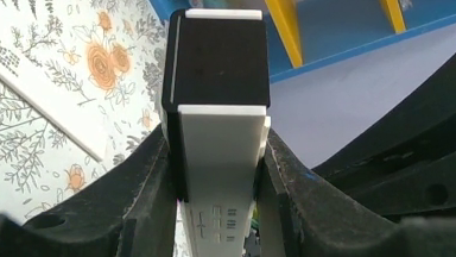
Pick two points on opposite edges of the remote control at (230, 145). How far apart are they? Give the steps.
True size ≈ 2.2 cm
Edges: (170, 145), (265, 145)
Apparent size = 265 - 170 = 95 px
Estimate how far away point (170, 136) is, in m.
0.10
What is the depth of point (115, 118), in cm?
41.6
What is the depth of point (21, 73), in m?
0.31
